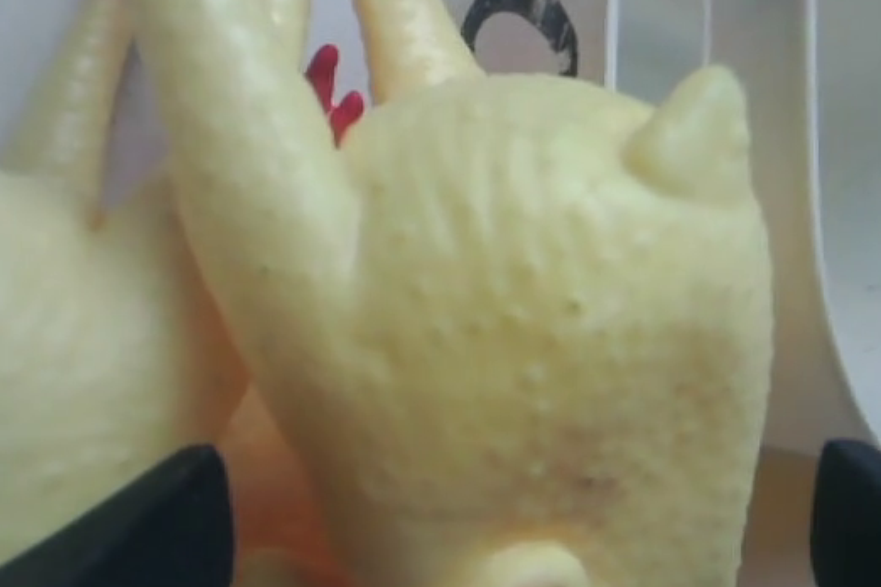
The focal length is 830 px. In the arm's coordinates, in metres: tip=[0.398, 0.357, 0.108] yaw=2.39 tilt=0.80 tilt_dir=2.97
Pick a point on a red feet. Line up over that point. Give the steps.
Red feet: at (321, 70)
Going straight down, the gripper lands at: (520, 501)
Error right in the picture: about 0.025 m, after correcting for the viewing angle (in raw pixels, the point is left of the landing spot)
Error up in the picture: about 0.093 m
Picture right, in the arm's axes = (cos(yaw), sin(yaw)) = (cos(2.39), sin(2.39)) = (-0.731, 0.683)
Picture up, in the arm's axes = (-sin(yaw), cos(yaw)) = (-0.683, -0.731)
Move = error right * picture right + error up * picture up = 0.025 * (-0.731, 0.683) + 0.093 * (-0.683, -0.731) = (-0.082, -0.051) m
Target = tip + move = (0.398, 0.357) + (-0.082, -0.051) = (0.316, 0.306) m
Length of the move = sqrt((-0.082)^2 + (-0.051)^2) = 0.097 m
Lined up to begin with (within 0.02 m)? 0.097 >= 0.02, so no
